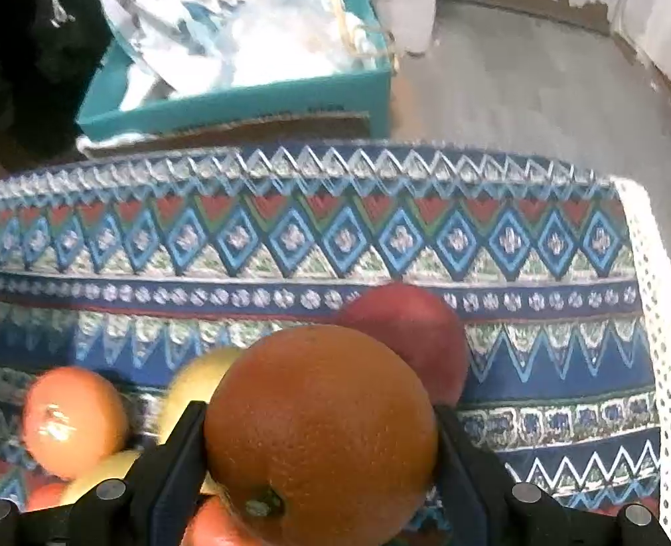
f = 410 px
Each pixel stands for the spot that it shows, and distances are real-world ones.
What distance separates point (555, 163) from point (531, 472)? A rough figure will do.
~21 centimetres
Can you measure point (560, 449) to point (312, 60)? A rough figure will do.
Straight line: 42 centimetres.
Let me know the depth of point (312, 60). A rough figure will do.
40 centimetres, roughly.
Find the real distance, not the image one, between point (258, 419) and point (518, 174). A rough figure will do.
Around 26 centimetres, point to point.
the depth at point (468, 506)? A rough figure will do.
I'd estimate 7 centimetres.
For this image, is point (555, 163) less than 20 centimetres away from the camera?
nope
